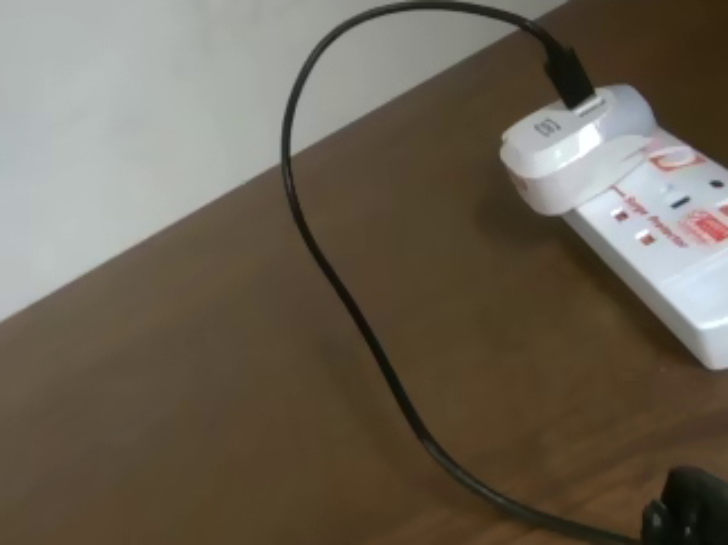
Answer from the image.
Prompt: For my depth test, please say which of the surface at <330, 307> and the surface at <564, 145> is the farther object.
Response: surface at <330, 307>

Prompt: Depth estimate for the surface at <382, 280>, please. [cm] Digits only.
Response: 43.6

Prompt: How far is the surface at <330, 307> located from the surface at <370, 239>, in cm? Digits only.
Response: 6.2

Prompt: Quick one: depth of the surface at <370, 239>, in cm? Digits only.
Response: 47.6

